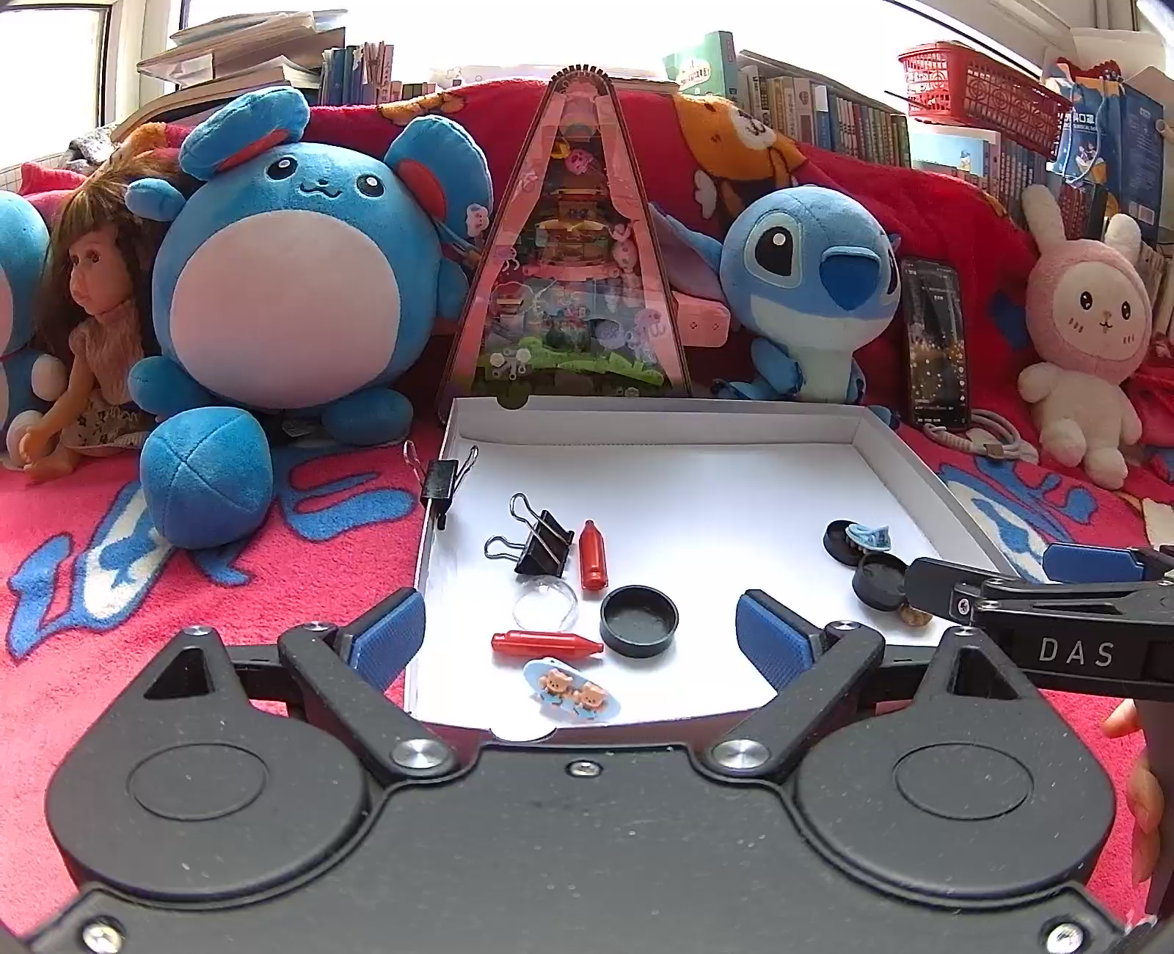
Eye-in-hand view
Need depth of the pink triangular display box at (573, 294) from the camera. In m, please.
Roughly 0.350 m.
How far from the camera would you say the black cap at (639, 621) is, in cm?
The depth is 23.3 cm.
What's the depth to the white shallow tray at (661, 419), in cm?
That's 36.3 cm.
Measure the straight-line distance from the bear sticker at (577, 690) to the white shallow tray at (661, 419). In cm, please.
The distance is about 21.2 cm.
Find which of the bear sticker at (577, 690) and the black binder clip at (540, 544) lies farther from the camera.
It's the black binder clip.
